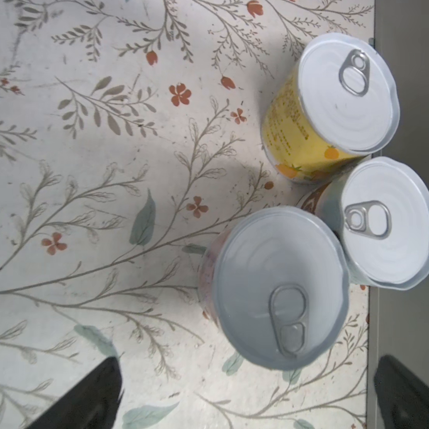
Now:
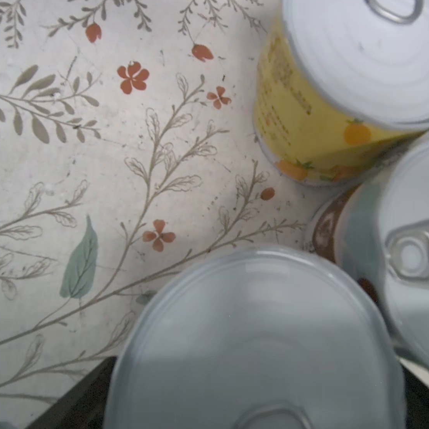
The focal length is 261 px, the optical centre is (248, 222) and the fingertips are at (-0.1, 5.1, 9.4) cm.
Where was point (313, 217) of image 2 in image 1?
[298, 202]
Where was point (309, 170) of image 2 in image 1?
[298, 172]
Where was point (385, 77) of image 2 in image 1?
[347, 124]
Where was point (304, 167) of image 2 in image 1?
[295, 169]
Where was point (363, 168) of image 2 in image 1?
[331, 174]
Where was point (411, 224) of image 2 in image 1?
[357, 203]
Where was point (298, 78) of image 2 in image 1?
[303, 119]
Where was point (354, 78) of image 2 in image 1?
[332, 123]
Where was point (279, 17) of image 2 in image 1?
[284, 72]
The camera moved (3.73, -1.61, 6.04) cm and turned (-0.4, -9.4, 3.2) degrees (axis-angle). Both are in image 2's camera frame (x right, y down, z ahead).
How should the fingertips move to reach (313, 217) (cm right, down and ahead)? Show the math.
In image 1: (298, 202)
Lens distortion: small
With the camera's turn undone = (298, 202) rotated by (0.4, 9.4, -3.2) degrees = (343, 195)
Disparity in x = 343 - 313 = 30 px
Pixels from centre = 343 - 248 = 95 px
Depth = (focal length * move right - pixels from centre * move ahead) / disparity = (261 * 3.73 - 95 * 6.04) / 30 = (973.53 - 573.8) / 30 = 399.73 / 30 = 13.3 cm
Right of the camera = (x - centre x) * depth / focal length = (313 - 248) * 13.3 / 261 = 3.3 cm
Down from the camera = (y - centre y) * depth / focal length = (217 - 222) * 13.3 / 261 = -0.3 cm
Offset = (right, down, depth) - fingertips = (3.3, -0.3, 13.3) - (-0.1, 5.1, 9.4) = (3.4, -5.4, 3.9) cm
Would the fingertips close on that exact spot? no
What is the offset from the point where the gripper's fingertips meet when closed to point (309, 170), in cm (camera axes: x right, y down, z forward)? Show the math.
In image 1: (298, 172)
Lens distortion: small
With the camera's turn undone = (298, 172) rotated by (0.4, 9.4, -3.2) degrees = (341, 164)
Disparity in x = 341 - 309 = 32 px
Pixels from centre = 341 - 248 = 93 px
Depth = (focal length * move right - pixels from centre * move ahead) / disparity = (261 * 3.73 - 93 * 6.04) / 32 = (973.53 - 561.72) / 32 = 411.81 / 32 = 12.9 cm
Right of the camera ≈ 3.0 cm
Down from the camera ≈ -2.4 cm
Offset = (right, down, depth) - fingertips = (3.0, -2.4, 12.9) - (-0.1, 5.1, 9.4) = (3.1, -7.5, 3.5) cm
Would the fingertips close on that exact spot? no
